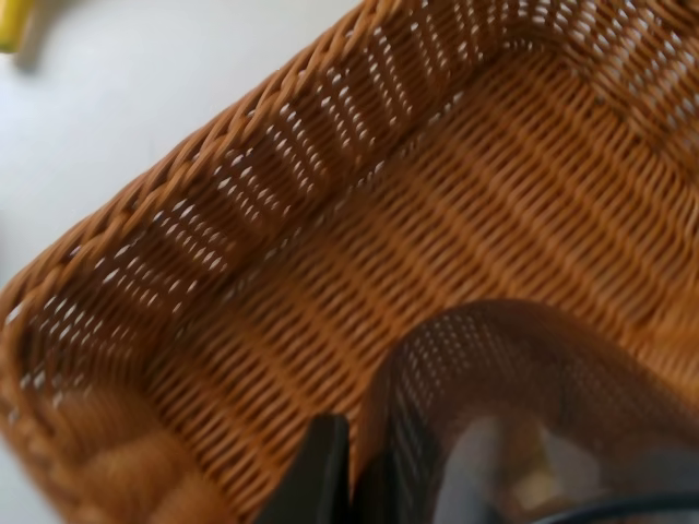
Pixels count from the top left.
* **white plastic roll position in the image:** White plastic roll not found.
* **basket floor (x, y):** (437,217)
